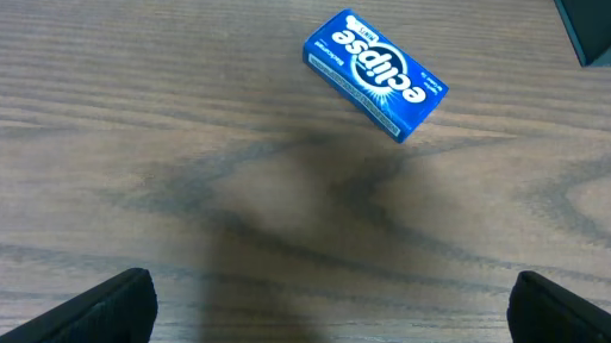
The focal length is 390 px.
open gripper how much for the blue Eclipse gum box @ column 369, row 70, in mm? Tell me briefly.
Approximately 38 mm.
